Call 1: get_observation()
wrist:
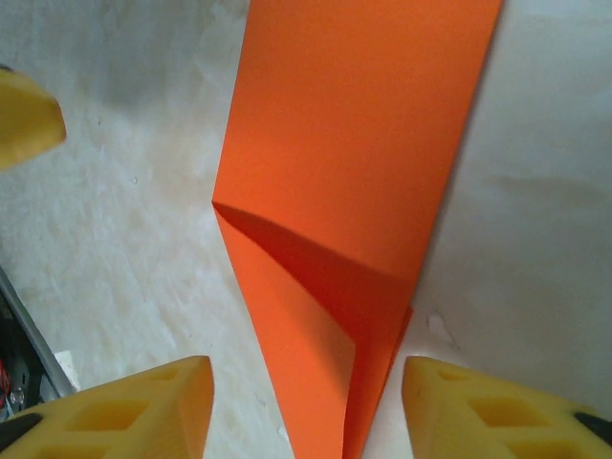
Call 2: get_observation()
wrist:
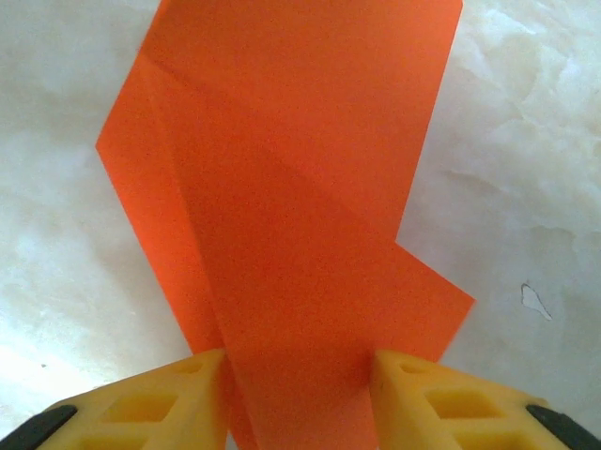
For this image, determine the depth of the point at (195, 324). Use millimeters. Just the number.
108

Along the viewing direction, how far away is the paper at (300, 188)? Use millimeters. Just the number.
117

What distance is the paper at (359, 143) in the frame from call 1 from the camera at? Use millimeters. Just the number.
122

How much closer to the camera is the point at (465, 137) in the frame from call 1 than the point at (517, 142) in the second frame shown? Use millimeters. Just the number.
34

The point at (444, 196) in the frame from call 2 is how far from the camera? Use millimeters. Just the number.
129

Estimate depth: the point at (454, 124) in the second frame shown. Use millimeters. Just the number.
132

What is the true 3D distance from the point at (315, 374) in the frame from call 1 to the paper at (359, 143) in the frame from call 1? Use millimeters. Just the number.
81

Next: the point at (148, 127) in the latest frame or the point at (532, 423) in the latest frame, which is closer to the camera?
point at (532, 423) in the latest frame

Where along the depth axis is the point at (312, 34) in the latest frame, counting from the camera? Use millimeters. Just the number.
122

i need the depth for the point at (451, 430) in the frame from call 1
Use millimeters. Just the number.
65

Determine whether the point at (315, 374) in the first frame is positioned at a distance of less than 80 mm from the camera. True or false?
false

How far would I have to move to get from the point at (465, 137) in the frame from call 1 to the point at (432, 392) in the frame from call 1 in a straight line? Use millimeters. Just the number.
67

